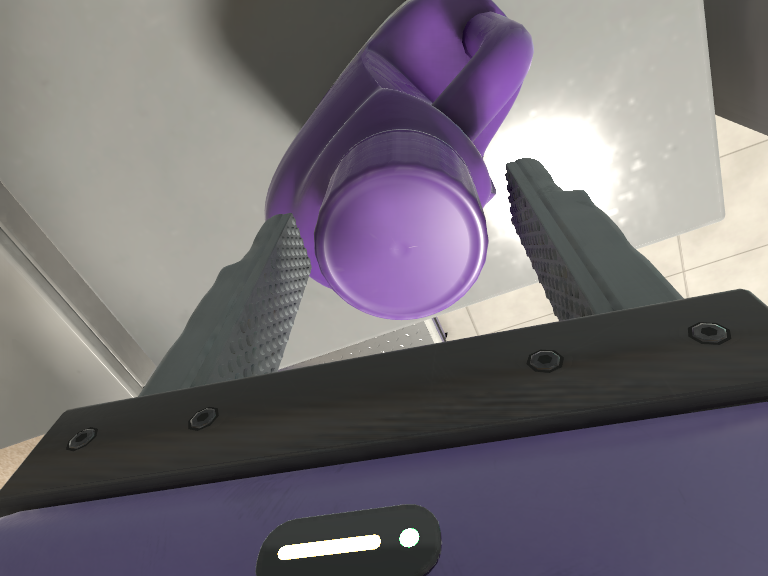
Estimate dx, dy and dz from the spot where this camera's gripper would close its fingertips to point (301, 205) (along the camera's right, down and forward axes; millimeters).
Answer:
(-44, -11, 41)

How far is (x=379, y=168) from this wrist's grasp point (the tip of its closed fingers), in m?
0.038

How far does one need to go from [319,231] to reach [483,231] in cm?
5.2

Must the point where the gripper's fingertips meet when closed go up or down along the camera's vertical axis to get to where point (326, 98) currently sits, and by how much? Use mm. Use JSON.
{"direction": "up", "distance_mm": 62}

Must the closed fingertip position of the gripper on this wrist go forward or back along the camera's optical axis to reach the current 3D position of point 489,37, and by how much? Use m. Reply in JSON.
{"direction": "forward", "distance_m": 0.023}

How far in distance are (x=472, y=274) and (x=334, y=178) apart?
57 millimetres

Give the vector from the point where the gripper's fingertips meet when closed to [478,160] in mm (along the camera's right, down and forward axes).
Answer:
(31, -26, 18)

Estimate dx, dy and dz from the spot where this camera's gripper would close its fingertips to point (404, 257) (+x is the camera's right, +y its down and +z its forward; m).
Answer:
(0.000, 0.016, -0.021)

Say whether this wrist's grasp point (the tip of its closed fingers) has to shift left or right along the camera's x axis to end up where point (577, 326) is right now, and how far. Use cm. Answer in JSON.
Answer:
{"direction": "right", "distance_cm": 2.1}

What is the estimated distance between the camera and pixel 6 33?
1.296 ft

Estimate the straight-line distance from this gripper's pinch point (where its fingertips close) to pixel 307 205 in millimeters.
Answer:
56

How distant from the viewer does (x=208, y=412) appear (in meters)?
0.076

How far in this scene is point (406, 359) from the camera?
0.075 metres

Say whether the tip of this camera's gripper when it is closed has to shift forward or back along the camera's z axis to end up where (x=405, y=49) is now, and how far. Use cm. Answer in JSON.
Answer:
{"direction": "forward", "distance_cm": 8.8}

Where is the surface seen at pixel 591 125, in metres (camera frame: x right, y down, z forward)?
(0.172, -0.135, 0.416)

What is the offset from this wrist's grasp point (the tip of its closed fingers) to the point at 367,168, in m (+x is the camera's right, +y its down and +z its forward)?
(-0.012, -0.010, -0.034)

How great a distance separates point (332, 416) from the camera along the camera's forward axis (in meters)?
0.069

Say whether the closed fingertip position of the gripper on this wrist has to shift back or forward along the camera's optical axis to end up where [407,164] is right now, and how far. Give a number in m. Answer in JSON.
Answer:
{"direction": "back", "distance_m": 0.036}

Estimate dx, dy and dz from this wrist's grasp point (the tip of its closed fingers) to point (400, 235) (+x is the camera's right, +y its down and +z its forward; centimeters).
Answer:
(-0.2, 0.9, -2.5)

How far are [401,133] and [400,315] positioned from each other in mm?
64
